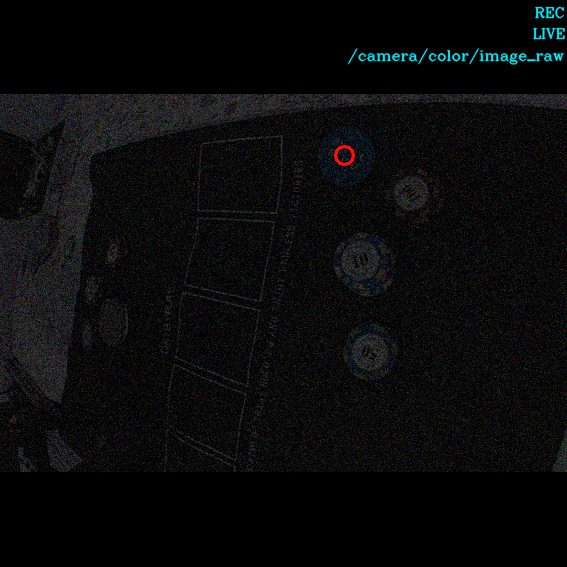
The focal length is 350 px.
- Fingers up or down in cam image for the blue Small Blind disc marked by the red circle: up
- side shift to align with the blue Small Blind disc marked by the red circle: 3.8 cm to the right
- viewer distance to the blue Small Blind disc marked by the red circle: 26.4 cm
